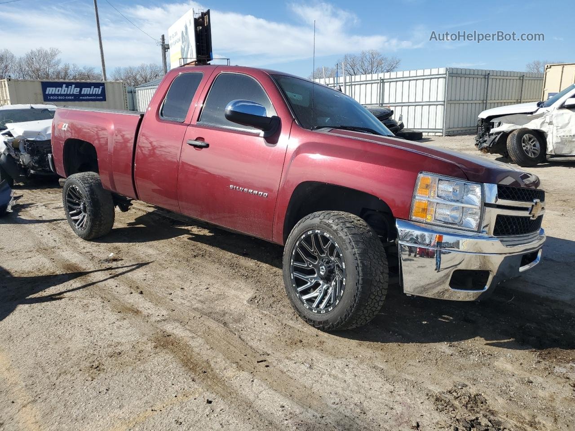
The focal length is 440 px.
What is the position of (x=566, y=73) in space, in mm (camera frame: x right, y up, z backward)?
(12158, 6191, -19344)

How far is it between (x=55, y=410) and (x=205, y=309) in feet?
4.52

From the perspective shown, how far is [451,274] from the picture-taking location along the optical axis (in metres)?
2.80

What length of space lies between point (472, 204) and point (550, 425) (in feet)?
4.20

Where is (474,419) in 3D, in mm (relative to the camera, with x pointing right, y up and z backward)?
(977, -1064, -2320)

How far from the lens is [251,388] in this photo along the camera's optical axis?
2574 millimetres

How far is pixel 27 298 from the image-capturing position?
3.82m

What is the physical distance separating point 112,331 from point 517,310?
3.18 metres

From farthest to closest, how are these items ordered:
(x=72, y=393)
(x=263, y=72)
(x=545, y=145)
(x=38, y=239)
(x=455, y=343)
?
1. (x=545, y=145)
2. (x=38, y=239)
3. (x=263, y=72)
4. (x=455, y=343)
5. (x=72, y=393)

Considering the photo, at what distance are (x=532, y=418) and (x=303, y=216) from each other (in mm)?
2156

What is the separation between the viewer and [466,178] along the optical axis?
9.23 feet

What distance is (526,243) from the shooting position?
3059mm

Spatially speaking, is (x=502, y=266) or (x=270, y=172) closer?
(x=502, y=266)

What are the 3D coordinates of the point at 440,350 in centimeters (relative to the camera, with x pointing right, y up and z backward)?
(104, -92, -302)

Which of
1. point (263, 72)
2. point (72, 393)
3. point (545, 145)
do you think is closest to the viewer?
point (72, 393)

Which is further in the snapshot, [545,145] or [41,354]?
[545,145]

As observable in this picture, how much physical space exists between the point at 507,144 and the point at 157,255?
877 centimetres

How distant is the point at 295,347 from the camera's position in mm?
3037

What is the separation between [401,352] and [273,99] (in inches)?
86.7

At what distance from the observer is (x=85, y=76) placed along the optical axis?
60.8 metres

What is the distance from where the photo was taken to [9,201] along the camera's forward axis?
6891 mm

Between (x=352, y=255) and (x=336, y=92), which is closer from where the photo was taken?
(x=352, y=255)

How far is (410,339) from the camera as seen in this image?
317 centimetres
